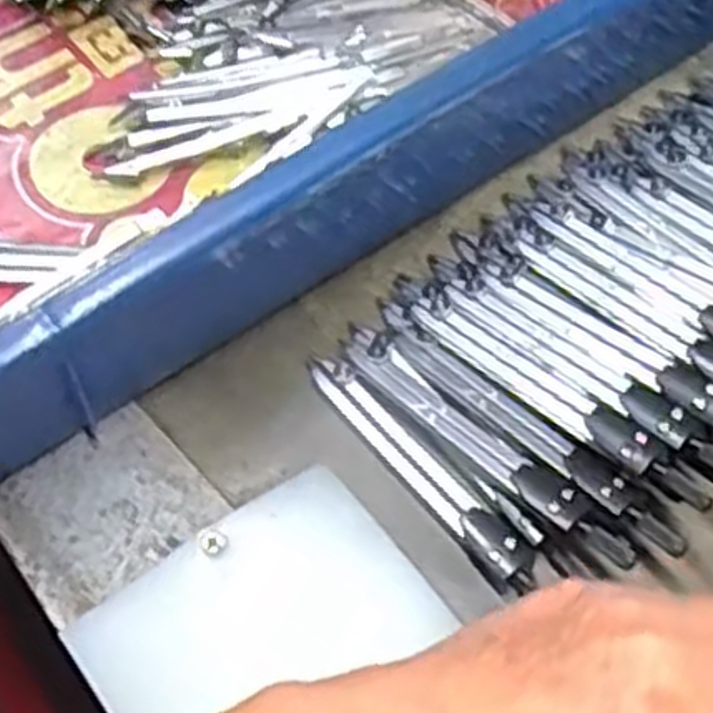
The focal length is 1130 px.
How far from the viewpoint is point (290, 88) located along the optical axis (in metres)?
0.422

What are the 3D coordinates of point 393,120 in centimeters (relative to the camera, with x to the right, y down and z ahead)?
(1.1, -7.2, 34.1)

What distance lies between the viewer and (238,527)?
34.5 cm

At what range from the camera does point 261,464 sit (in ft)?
1.193

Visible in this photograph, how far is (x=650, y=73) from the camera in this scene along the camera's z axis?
1.452ft

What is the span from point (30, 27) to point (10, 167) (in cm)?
7.9

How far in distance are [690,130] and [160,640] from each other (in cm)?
25.3

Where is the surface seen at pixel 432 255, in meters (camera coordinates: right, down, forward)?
(0.027, -0.037, 0.404)

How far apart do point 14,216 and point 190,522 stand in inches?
5.51

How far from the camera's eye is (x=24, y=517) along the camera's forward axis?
1.167 ft

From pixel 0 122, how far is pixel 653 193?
24.9 centimetres

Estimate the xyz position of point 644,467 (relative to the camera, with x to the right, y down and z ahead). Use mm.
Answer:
(80, 31, 323)

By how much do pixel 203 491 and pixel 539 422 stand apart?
0.352ft

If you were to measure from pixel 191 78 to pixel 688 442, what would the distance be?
0.748 ft

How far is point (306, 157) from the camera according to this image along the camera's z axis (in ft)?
1.095

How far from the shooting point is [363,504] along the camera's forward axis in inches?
13.66

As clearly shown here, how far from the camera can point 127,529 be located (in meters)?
0.354

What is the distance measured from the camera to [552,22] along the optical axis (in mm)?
357
